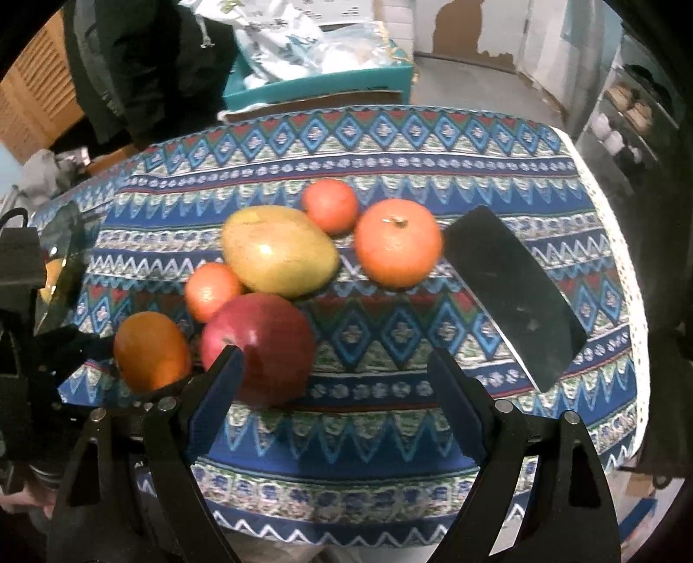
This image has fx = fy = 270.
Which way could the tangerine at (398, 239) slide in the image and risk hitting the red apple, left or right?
left
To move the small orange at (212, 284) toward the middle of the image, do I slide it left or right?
right
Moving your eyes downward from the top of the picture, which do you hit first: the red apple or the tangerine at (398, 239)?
the tangerine
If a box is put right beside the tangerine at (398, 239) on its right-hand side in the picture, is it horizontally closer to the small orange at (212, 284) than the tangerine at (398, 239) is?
no
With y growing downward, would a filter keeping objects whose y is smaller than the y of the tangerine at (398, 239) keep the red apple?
no
